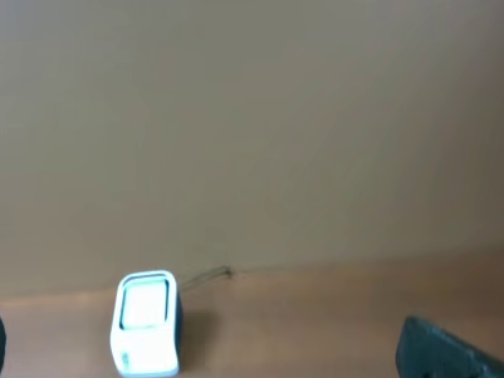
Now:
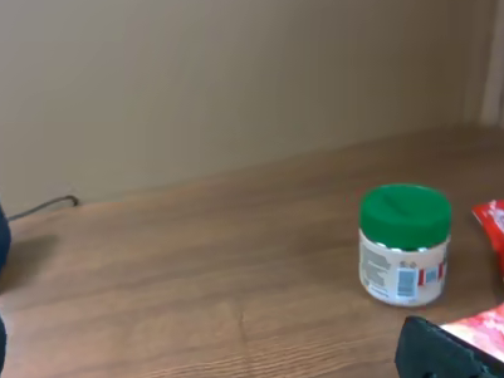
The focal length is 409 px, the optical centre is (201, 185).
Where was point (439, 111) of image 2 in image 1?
out of view
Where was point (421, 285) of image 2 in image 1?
out of view
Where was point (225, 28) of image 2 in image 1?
[392, 140]
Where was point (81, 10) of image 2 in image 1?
[257, 123]
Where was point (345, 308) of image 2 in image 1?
out of view
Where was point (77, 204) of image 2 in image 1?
[230, 273]
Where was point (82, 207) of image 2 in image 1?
[235, 278]
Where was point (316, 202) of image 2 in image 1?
[471, 326]
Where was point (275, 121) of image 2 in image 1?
[429, 221]
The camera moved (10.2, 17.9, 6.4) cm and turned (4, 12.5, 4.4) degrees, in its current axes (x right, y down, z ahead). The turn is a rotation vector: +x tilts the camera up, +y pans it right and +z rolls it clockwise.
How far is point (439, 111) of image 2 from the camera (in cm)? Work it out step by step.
Match in image 1: out of view, so can't triangulate
Depth by eye ≈ 65.2 cm
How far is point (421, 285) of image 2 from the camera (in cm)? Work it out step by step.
Match in image 1: out of view, so can't triangulate
Depth by eye ≈ 32.8 cm
